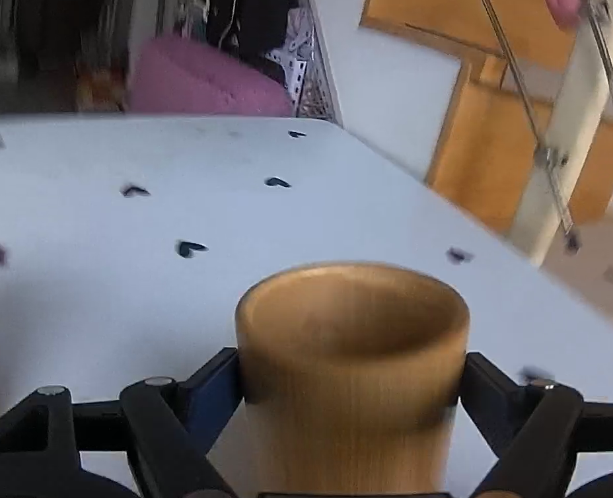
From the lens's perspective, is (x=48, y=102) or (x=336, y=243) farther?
(x=48, y=102)

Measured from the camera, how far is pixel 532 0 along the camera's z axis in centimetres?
80.9

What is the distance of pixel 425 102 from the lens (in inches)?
24.37

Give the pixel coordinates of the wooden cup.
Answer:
(353, 356)

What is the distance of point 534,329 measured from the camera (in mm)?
378

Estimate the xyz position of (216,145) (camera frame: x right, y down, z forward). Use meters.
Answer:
(-0.114, -0.130, 0.608)

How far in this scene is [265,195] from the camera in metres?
0.507

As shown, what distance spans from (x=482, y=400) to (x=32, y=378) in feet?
0.780

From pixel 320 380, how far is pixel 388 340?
46 mm

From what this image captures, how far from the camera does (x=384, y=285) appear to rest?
6.00 inches

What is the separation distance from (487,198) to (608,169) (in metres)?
0.385

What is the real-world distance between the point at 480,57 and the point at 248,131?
32.8 centimetres

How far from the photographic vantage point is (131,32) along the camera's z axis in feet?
8.260

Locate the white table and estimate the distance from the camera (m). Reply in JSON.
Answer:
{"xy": [156, 224], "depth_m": 0.412}

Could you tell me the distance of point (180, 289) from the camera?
1.117 feet

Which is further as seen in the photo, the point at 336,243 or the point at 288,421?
the point at 336,243

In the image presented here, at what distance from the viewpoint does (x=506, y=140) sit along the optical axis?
62.7 cm

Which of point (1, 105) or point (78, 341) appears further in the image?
point (1, 105)

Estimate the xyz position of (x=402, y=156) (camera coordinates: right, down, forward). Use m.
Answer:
(0.133, -0.130, 0.671)
